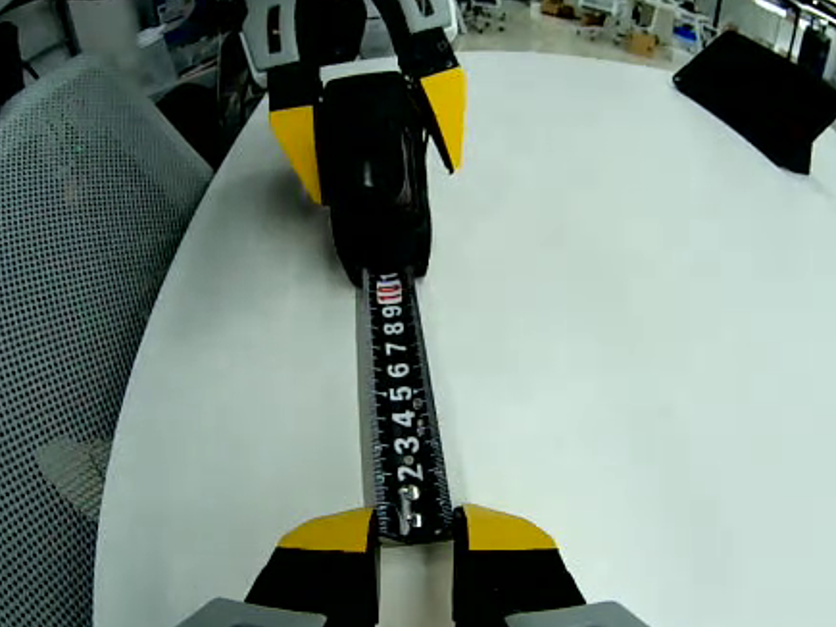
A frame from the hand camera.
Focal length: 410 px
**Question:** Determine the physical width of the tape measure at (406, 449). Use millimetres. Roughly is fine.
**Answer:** About 22 millimeters

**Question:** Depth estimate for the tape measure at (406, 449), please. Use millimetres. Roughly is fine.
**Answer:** About 132 millimeters

